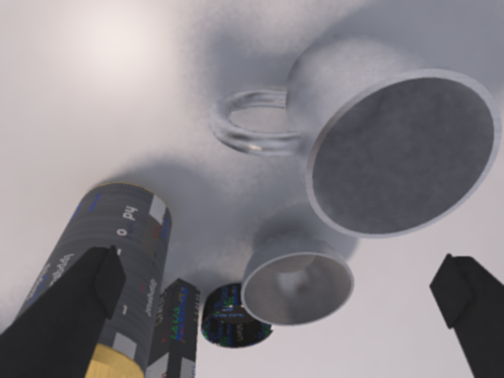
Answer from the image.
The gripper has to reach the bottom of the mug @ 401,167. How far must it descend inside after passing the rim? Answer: ~3.4 inches
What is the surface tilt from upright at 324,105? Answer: ~0°
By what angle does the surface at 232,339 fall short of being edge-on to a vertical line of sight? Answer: ~2°
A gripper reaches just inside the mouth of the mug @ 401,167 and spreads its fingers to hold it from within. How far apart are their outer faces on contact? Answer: ~2.8 inches
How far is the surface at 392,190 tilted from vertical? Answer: ~2°
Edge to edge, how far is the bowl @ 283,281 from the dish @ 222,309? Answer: ~0.4 inches
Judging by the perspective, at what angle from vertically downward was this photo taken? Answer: ~35°
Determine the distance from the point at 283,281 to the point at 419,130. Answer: ~6.6 inches
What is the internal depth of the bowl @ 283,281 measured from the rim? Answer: ~1.5 inches
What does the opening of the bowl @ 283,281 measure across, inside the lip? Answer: ~3.1 inches
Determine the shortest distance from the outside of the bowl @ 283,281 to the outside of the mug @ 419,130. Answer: ~2.3 inches
